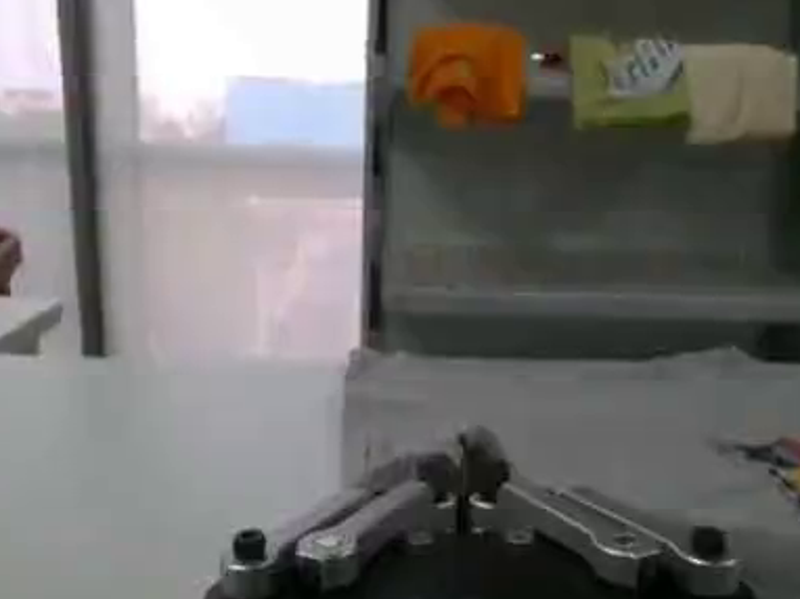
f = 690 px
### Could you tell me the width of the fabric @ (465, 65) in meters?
0.182

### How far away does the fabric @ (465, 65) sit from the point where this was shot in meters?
1.065

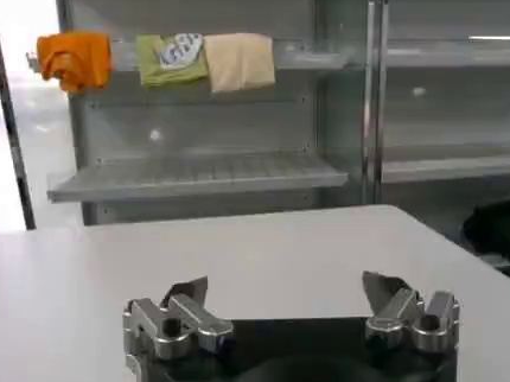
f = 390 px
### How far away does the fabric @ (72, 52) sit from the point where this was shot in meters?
1.040

